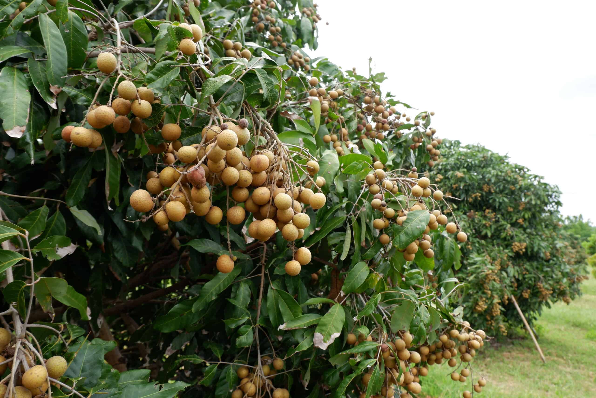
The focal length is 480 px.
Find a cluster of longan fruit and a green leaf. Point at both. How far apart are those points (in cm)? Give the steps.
Cluster of longan fruit: pixel (244, 183), depth: about 58.7 cm
Green leaf: pixel (53, 50), depth: about 58.4 cm
Difference across the image: about 28.4 cm
Depth difference = 58.7 - 58.4 = 0.3 cm
Straight-line distance = sqrt(difference across the image^2 + depth difference^2) = sqrt(28.4^2 + 0.3^2) = 28.4 cm
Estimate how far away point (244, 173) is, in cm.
58.4
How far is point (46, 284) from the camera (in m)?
0.590
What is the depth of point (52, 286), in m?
0.592
